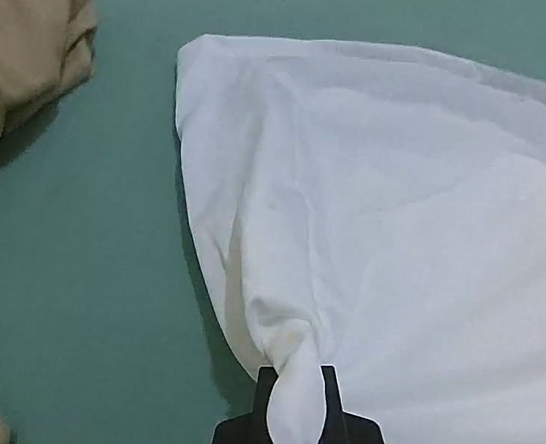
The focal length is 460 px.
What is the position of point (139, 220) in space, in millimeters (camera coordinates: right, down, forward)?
(-52, -1, 173)

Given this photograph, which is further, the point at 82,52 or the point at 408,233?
the point at 82,52

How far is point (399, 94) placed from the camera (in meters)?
0.195

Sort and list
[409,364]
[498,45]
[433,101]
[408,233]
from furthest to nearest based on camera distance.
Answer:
1. [498,45]
2. [433,101]
3. [408,233]
4. [409,364]

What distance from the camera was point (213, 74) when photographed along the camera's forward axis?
0.648 feet

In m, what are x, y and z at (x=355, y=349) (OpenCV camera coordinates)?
(0.024, 0.036, 0.127)

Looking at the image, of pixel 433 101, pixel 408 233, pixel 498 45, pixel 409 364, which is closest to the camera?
pixel 409 364

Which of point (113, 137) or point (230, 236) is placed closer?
point (230, 236)

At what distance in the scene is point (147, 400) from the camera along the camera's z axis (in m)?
0.134

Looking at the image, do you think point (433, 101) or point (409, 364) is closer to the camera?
point (409, 364)

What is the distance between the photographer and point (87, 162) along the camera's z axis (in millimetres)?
187

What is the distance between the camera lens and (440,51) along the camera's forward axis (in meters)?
0.283

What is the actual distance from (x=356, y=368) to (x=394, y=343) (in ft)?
0.048

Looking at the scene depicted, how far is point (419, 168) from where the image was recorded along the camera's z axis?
0.553 feet

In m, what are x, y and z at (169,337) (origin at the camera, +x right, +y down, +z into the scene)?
(-0.035, 0.038, 0.147)

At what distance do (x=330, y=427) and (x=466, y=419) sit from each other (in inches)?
2.41

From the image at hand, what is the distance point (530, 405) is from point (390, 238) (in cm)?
7.4

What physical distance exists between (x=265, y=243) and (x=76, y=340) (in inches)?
2.85

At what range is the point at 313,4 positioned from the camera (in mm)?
294

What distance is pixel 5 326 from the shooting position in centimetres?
14.0

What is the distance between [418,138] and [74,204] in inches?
5.60

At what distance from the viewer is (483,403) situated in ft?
0.411

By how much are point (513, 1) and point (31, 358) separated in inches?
19.56
